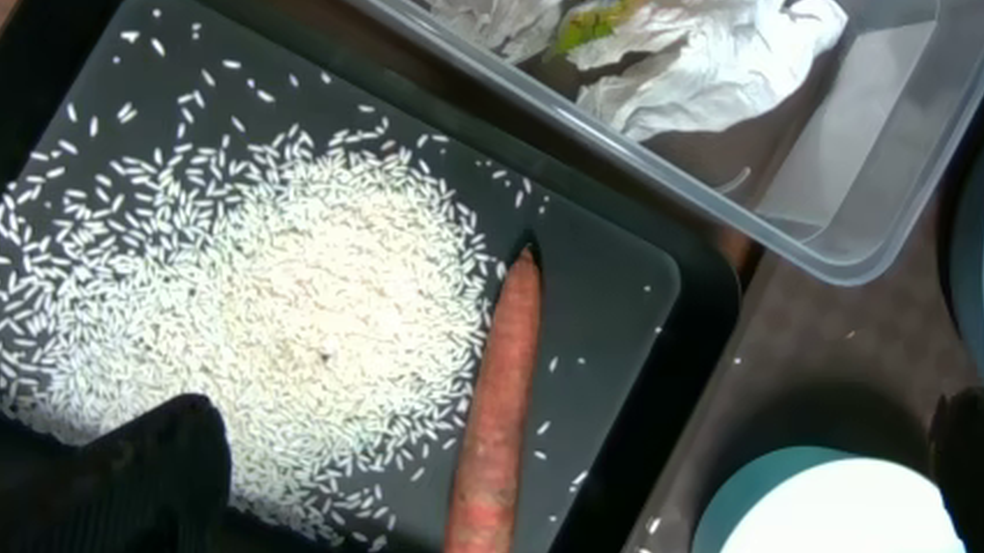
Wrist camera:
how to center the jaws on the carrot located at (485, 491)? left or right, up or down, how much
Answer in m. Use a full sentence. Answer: To aim the arm at the carrot located at (485, 491), jog it 0.033 m left and 0.164 m down.
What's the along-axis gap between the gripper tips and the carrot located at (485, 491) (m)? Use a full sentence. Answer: The carrot located at (485, 491) lies ahead of the gripper tips, along the gripper axis, by 0.130 m.
